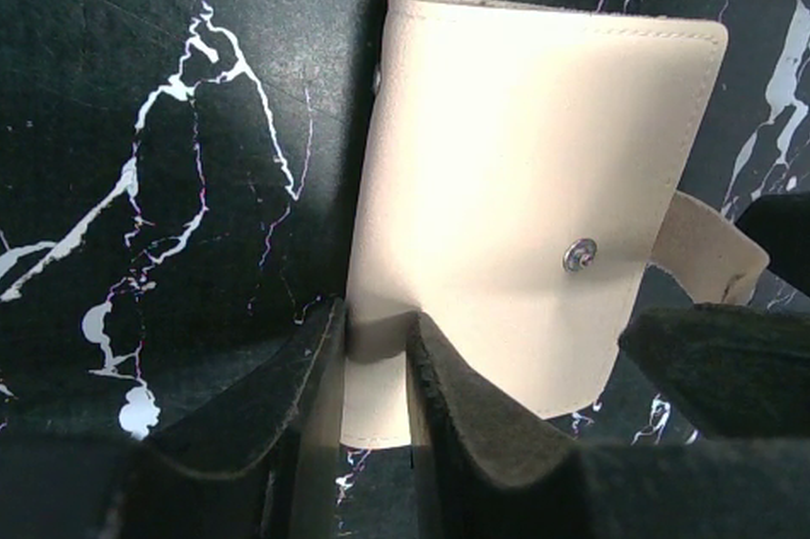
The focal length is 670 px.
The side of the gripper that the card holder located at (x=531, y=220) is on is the right.
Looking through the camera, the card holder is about 5.6 inches away.
